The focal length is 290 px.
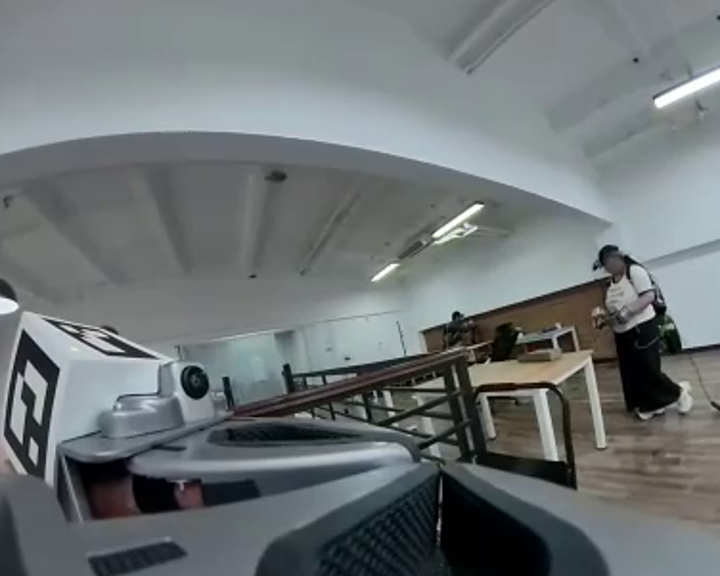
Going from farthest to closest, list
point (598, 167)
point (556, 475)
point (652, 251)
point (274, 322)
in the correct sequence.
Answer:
point (274, 322) → point (598, 167) → point (652, 251) → point (556, 475)

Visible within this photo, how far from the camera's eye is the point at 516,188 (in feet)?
6.905

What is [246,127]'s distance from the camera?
1291mm

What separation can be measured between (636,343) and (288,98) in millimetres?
2943

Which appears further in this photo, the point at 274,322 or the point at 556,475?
the point at 274,322

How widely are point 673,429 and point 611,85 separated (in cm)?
358.2

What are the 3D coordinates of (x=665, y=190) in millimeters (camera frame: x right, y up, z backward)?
(3999, 1540, -2502)

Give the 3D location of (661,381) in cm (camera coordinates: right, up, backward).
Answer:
(234.9, -70.5, -141.4)

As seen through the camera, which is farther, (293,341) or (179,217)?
(293,341)

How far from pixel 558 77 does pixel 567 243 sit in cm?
272.0

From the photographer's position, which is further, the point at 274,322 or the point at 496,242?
the point at 274,322

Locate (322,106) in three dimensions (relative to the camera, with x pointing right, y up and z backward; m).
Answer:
(-0.237, 0.977, -1.499)

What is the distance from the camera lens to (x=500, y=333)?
3.170m

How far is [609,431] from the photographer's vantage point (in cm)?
156.4

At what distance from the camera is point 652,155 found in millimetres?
2603

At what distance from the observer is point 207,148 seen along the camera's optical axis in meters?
1.329

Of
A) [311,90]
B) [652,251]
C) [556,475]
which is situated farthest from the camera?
[652,251]

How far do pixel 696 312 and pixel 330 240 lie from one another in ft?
20.308

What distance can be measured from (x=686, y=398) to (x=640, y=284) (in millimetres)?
1052

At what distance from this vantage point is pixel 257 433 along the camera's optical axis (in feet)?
0.437

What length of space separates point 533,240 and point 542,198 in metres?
2.749

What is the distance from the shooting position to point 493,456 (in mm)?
1042

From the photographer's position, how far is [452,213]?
4.839 m
